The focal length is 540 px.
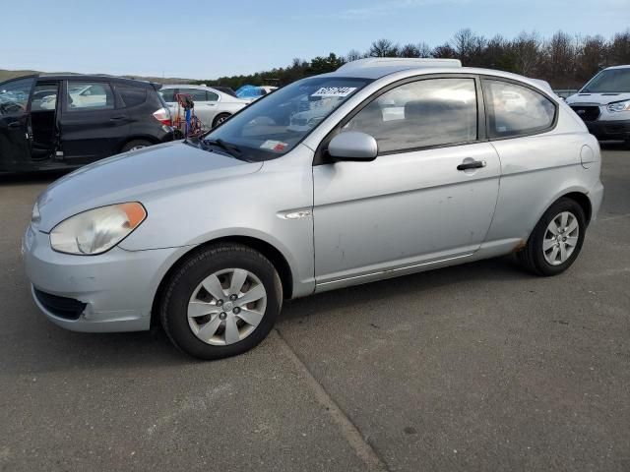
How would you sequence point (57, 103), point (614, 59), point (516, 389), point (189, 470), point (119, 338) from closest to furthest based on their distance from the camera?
point (189, 470) → point (516, 389) → point (119, 338) → point (57, 103) → point (614, 59)

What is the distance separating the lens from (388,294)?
3.97 meters

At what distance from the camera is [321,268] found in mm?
3246

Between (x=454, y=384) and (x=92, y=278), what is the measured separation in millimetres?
1916

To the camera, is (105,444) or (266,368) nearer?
(105,444)

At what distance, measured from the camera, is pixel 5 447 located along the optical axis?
2318 mm

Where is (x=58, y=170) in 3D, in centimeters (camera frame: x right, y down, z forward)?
(-409, -104, 862)

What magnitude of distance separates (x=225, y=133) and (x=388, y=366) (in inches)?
79.9

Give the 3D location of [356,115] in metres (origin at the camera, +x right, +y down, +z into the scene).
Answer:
(0.26, -0.74, 3.32)

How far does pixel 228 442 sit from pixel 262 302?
0.88 m

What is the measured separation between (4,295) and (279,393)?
94.0 inches

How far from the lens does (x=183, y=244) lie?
109 inches

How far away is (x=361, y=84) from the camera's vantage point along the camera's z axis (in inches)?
137

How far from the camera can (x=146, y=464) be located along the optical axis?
2.22 metres

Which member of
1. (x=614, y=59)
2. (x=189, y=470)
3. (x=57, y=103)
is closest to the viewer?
(x=189, y=470)

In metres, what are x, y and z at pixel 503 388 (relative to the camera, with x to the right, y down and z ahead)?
(0.96, 0.78, 2.75)

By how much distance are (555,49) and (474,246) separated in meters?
65.0

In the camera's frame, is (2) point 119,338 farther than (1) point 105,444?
Yes

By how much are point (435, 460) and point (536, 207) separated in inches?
93.5

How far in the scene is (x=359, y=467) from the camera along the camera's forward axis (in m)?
2.20

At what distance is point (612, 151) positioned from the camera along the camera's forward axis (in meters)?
12.0

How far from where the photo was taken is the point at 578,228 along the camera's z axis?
4305 mm

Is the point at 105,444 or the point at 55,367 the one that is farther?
the point at 55,367
